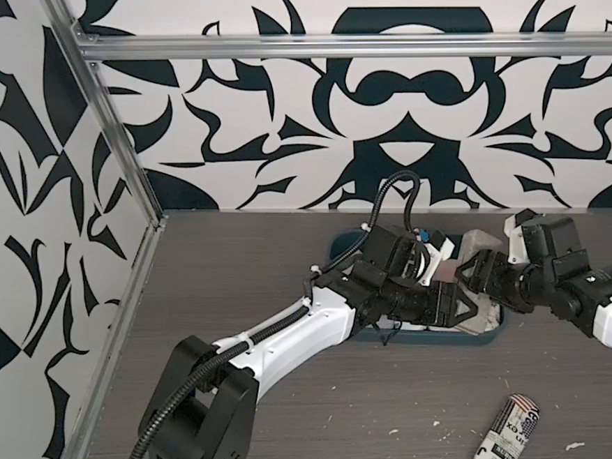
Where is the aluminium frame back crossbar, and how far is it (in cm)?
(87, 44), 92.9 cm
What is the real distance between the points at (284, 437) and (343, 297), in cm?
38.2
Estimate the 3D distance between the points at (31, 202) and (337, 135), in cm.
56.9
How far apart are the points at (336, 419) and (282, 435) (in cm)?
9.4
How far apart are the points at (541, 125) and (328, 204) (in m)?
0.512
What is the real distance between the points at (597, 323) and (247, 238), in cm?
86.7
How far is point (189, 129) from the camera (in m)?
1.093
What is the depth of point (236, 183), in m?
1.210
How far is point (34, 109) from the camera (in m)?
0.855
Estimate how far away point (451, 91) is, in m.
1.042
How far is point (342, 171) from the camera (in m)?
1.192
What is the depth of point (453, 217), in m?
1.247
